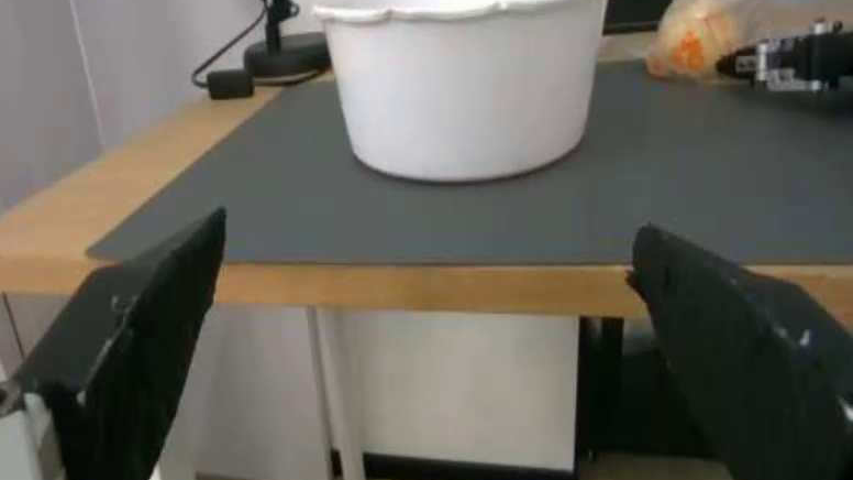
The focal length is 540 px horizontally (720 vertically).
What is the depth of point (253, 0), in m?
0.95
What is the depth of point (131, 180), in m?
0.48
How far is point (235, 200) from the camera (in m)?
0.41
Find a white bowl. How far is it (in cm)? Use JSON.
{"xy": [465, 68], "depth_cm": 34.8}
